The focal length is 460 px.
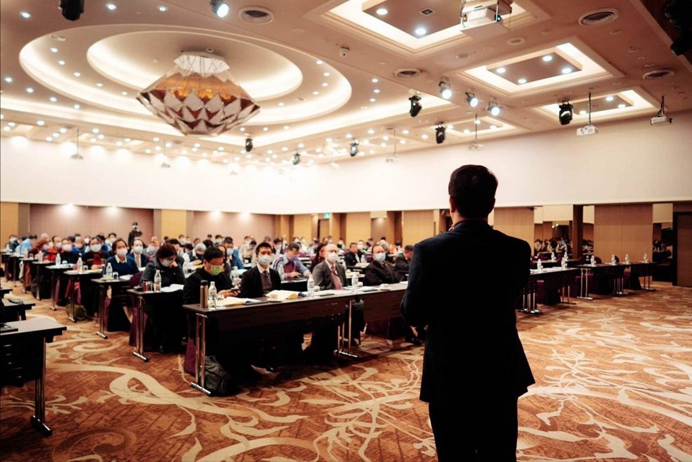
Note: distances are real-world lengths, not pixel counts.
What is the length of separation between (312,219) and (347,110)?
1018 centimetres

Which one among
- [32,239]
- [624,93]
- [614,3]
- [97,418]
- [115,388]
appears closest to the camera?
[97,418]

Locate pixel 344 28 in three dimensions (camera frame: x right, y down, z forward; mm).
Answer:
(-27, -3181, 7203)

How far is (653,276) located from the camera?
15.6 metres

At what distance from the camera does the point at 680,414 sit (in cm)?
422

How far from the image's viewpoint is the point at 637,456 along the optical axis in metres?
3.40

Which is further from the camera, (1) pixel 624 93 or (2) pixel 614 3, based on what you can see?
(1) pixel 624 93

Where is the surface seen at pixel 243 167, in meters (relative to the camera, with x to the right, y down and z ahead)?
(-5.00, -3.10, 22.42)

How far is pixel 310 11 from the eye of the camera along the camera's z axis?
6559mm

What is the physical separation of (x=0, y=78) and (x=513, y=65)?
11326mm

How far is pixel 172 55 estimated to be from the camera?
1038 centimetres

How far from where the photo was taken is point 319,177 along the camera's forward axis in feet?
71.1

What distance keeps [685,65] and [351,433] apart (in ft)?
29.8

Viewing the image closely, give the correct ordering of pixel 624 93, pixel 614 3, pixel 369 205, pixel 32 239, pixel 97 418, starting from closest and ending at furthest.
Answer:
pixel 97 418 → pixel 614 3 → pixel 624 93 → pixel 32 239 → pixel 369 205

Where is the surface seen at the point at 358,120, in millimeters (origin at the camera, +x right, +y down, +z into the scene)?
(379, -3357, 13906)

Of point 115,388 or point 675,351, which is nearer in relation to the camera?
point 115,388

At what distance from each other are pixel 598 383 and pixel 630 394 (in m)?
0.35

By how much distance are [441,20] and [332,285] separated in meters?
4.59

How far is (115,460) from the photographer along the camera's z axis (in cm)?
327

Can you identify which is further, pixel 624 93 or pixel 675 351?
pixel 624 93

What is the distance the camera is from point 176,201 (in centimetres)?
2045

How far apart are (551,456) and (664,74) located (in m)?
8.74

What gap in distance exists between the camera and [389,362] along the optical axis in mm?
5879
